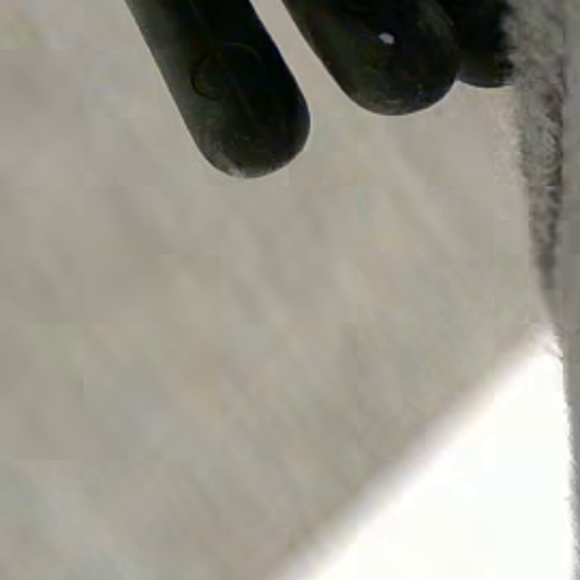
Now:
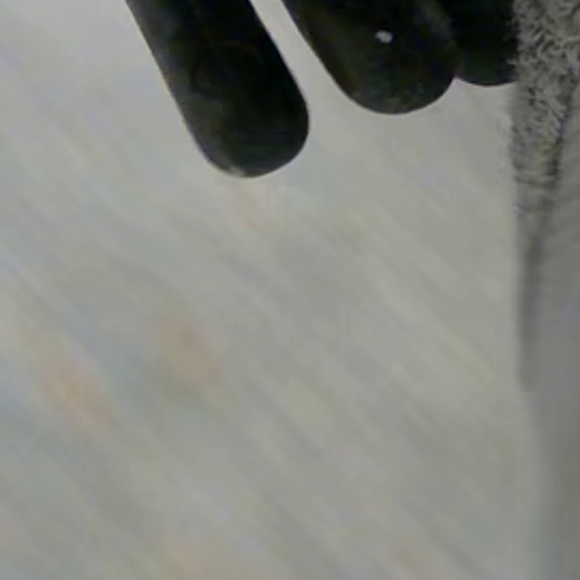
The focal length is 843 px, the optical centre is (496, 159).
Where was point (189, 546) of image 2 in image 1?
[34, 200]
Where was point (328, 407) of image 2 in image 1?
[153, 106]
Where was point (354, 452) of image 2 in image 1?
[173, 143]
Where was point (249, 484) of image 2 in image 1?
[84, 159]
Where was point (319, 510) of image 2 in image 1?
[143, 183]
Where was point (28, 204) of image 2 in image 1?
out of view
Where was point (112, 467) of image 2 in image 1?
out of view
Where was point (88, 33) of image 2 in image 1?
out of view
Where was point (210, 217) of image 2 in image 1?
out of view
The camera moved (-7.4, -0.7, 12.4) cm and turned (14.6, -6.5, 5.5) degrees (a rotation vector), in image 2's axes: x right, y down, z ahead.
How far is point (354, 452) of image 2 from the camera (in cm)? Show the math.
In image 1: (173, 143)
Lens distortion: small
Corrected for the turn = (173, 143) rotated by (-14.6, 6.5, -5.5) degrees = (281, 385)
Disparity in x = 281 - 354 = -73 px
Pixels from centre = 281 - 496 = -215 px
Depth = (focal length * move right - pixels from centre * move ahead) / disparity = (843 * (-7.4) - (-215) * 12.4) / (-73) = (-6238.2 - (-2666)) / (-73) = -3572.2 / (-73) = 48.9 cm
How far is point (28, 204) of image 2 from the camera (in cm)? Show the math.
In image 1: out of view, so can't triangulate
Depth ~ 47.7 cm
